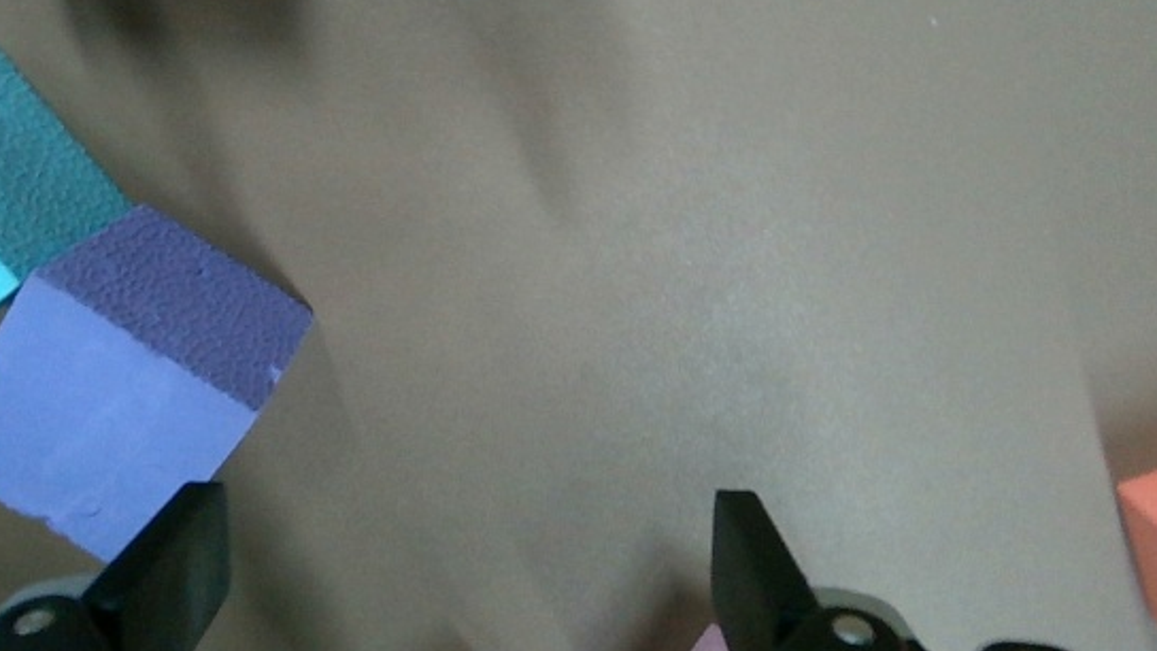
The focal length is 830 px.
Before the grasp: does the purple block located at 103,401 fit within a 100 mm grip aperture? yes
